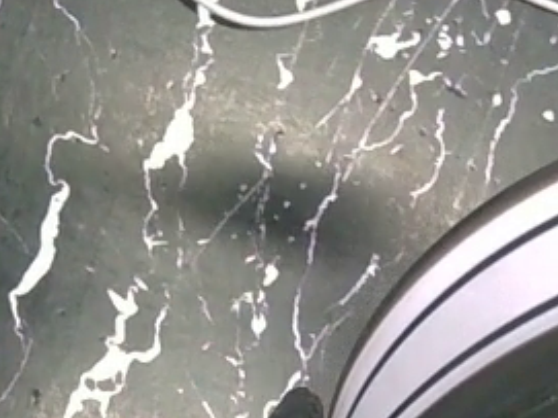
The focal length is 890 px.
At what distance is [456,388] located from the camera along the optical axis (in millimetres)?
86

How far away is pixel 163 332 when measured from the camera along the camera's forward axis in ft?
1.237

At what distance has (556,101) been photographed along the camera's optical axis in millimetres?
407

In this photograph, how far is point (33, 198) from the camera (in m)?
0.365

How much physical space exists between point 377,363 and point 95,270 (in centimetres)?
28.2

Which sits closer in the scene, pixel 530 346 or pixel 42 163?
pixel 530 346

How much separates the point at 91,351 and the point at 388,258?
0.133 metres

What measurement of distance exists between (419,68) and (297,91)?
0.181 ft

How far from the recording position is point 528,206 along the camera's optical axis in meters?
0.094

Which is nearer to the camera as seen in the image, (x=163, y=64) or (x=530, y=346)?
(x=530, y=346)

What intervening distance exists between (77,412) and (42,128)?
11.6 centimetres

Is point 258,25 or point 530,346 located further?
point 258,25

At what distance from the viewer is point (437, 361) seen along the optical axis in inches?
3.54

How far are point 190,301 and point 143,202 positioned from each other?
4.5cm

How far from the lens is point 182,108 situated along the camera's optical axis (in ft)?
1.228

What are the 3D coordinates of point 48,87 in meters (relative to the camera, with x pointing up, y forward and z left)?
(0.046, 0.364, 0.089)

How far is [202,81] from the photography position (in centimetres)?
37.5

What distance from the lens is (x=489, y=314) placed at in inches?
3.43

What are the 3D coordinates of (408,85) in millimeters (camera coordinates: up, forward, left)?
(53, 392, -57)

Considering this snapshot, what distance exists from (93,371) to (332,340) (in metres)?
0.103

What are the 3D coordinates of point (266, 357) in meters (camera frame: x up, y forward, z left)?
(-0.065, 0.386, 0.005)
